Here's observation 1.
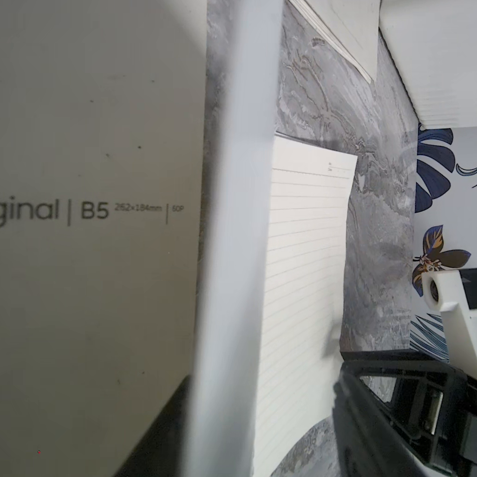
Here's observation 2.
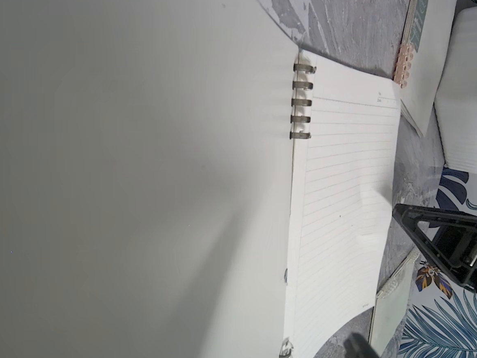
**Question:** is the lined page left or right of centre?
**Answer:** right

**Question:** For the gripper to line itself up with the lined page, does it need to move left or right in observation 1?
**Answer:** right

